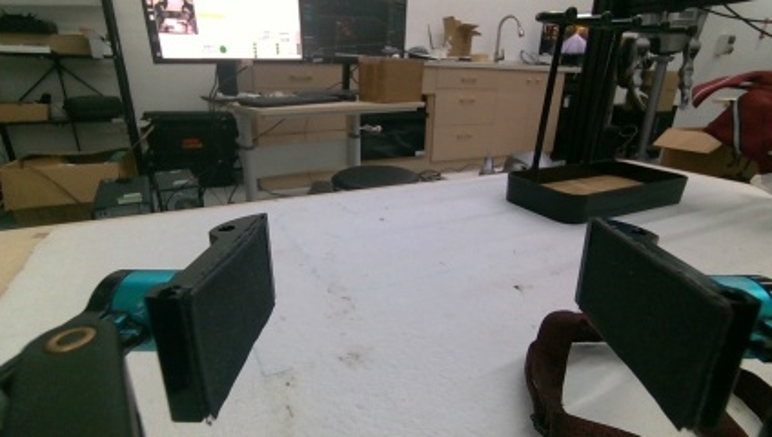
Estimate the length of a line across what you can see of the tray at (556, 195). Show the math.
True size ≈ 20.0 cm
Edges: (509, 201), (684, 182)
Size in the image = √((684 − 509)² + (201 − 182)²) = 176 px
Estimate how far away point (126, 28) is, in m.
2.413
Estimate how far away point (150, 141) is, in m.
2.238
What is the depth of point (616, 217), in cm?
40.0
